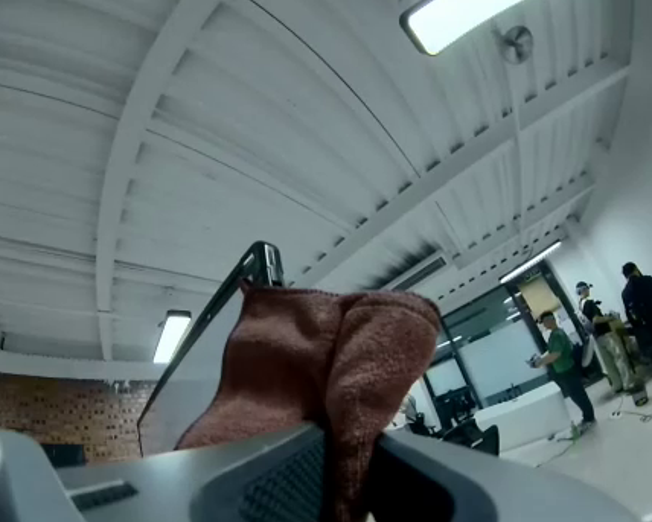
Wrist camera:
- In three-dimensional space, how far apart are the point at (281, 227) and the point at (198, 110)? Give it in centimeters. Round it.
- roughly 99 cm
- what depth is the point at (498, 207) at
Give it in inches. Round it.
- roughly 92 in
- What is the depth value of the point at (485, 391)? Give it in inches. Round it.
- roughly 142 in
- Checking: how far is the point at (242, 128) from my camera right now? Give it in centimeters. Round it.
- roughly 116 cm
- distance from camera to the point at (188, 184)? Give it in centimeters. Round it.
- roughly 129 cm
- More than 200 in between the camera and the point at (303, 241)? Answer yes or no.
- no
